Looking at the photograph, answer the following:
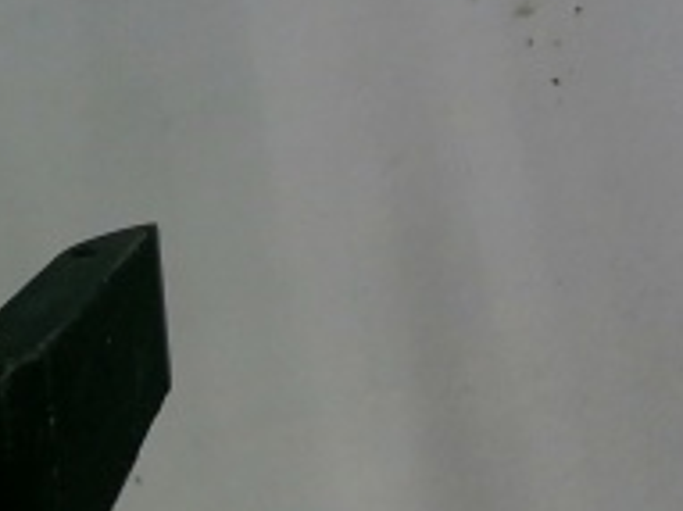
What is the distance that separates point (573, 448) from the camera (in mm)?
209

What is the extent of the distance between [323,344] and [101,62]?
0.103 metres

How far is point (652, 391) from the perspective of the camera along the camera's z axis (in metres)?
0.208

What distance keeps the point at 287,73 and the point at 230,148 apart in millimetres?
27

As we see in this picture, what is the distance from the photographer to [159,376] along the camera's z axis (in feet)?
0.344

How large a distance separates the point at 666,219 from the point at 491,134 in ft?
0.175

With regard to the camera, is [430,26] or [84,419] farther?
[430,26]

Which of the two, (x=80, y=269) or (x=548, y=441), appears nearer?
(x=80, y=269)

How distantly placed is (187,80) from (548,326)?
0.123 metres

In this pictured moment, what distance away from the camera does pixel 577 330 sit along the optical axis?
0.210 meters

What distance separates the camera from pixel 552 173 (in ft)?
0.698

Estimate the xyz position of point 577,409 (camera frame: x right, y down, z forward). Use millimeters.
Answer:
(64, 41, 209)

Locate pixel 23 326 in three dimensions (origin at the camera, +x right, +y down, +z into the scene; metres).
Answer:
(-0.030, 0.007, 0.076)

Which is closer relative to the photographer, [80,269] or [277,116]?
[80,269]

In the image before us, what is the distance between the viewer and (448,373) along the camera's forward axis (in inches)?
8.36

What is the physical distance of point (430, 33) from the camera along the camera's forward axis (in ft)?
0.713

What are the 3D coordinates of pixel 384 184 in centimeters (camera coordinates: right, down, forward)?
(1.2, -2.0, 21.6)

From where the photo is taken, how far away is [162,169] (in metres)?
0.221

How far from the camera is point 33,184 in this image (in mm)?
224

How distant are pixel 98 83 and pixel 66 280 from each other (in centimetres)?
15.3

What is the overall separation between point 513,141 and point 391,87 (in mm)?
37
